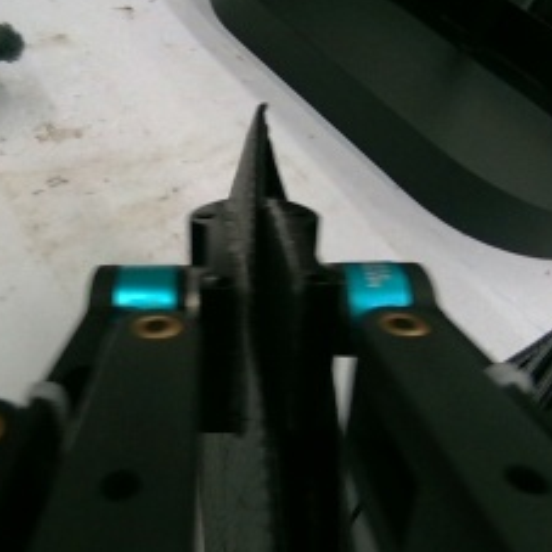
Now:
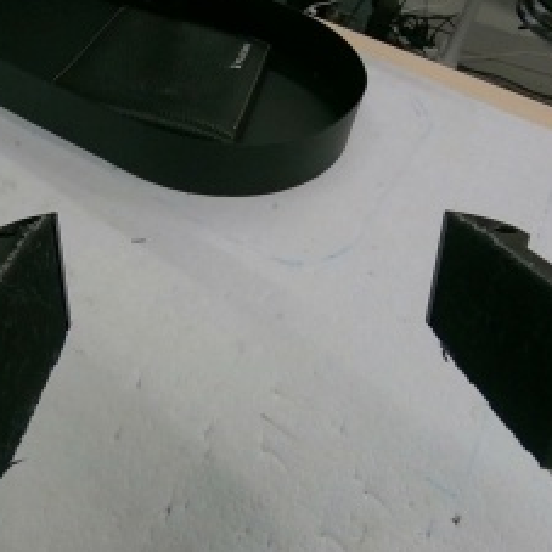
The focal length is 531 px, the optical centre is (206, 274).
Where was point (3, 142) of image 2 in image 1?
[298, 131]
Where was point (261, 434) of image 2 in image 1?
hidden
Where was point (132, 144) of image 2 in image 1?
[428, 173]
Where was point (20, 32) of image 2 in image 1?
[319, 21]
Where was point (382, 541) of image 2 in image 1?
out of view
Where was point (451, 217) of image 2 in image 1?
on the gripper
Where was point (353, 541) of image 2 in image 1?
out of view
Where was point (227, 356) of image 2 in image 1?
hidden
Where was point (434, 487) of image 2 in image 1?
out of view
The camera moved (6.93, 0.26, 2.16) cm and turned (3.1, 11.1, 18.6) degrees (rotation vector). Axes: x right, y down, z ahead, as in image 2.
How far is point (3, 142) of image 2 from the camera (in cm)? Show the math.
In image 1: (298, 131)
Lens distortion: small
Without the rotation = (298, 131) rotated by (-3.1, -11.1, -18.6) degrees = (151, 157)
Shift in x = 151 − 3 = 148 px
Pixels from centre = 151 − 206 = -55 px
Depth = (focal length × move right − pixels from centre × move ahead) ÷ shift = (531 × 6.93 − (-55) × 2.16) ÷ 148 = (3679.83 − (-118.8)) ÷ 148 = 3798.63 ÷ 148 = 25.7 cm
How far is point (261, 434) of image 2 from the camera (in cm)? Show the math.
In image 1: hidden, so can't triangulate
Depth by eye ≈ 17.1 cm
